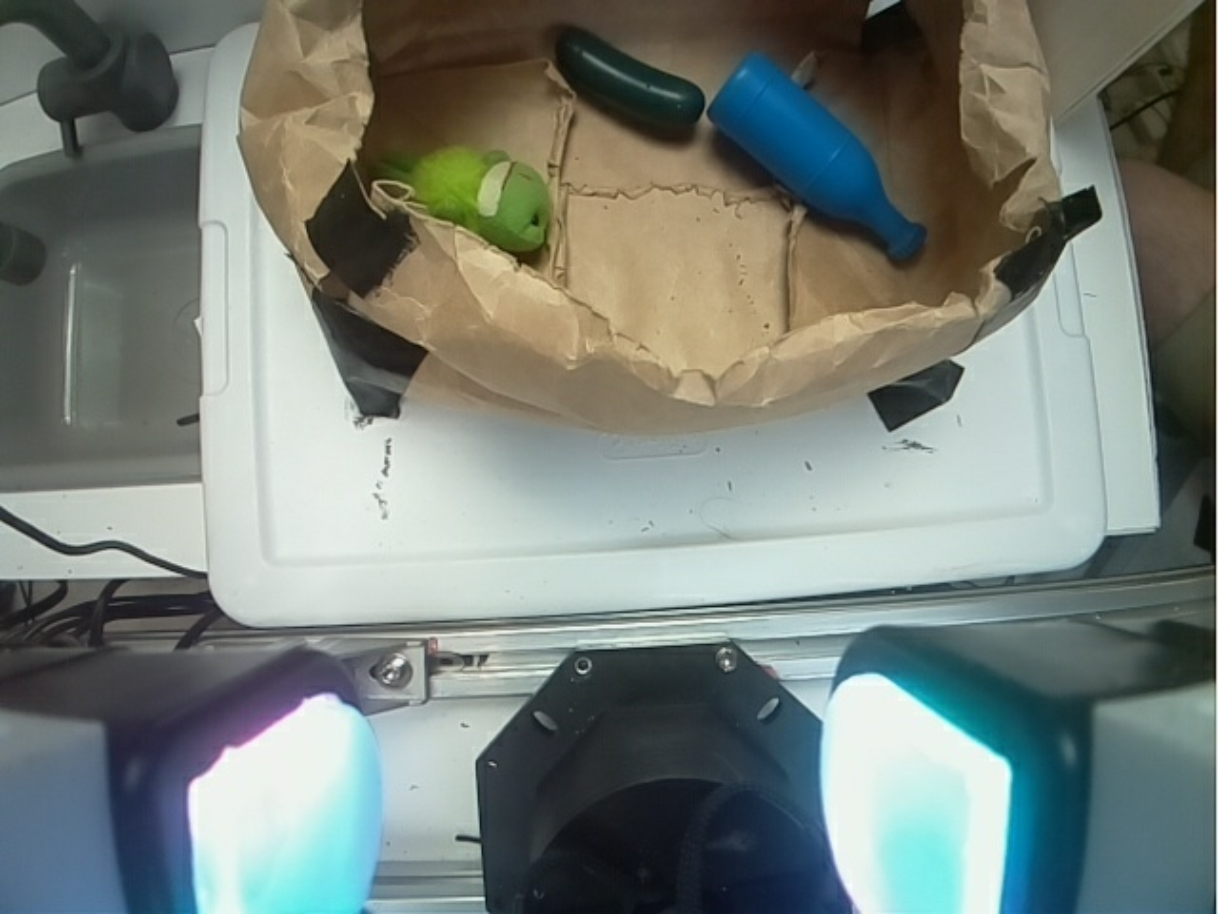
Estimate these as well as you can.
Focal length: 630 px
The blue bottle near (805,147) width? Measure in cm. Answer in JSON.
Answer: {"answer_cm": 3.3}
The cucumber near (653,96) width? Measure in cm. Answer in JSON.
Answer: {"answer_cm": 2.3}
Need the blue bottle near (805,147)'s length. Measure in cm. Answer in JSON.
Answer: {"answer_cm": 11.2}
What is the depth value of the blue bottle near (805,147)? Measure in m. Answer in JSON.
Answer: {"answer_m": 0.255}
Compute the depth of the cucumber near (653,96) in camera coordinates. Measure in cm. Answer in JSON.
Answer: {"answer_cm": 27.2}
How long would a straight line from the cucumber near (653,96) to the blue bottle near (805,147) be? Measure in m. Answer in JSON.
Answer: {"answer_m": 0.071}
